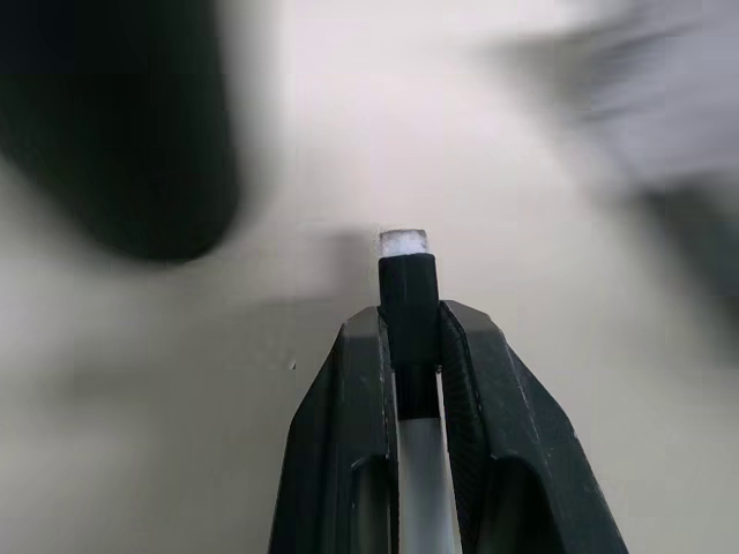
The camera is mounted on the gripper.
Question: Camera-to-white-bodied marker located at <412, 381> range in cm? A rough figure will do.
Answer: 9

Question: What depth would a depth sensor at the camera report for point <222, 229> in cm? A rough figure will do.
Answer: 13

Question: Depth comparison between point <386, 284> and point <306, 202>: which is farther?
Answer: point <306, 202>

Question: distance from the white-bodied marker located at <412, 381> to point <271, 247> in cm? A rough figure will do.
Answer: 6

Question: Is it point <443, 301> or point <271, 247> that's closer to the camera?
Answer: point <443, 301>

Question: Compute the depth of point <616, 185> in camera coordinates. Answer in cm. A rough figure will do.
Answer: 15

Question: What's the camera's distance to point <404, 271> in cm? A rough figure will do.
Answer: 10

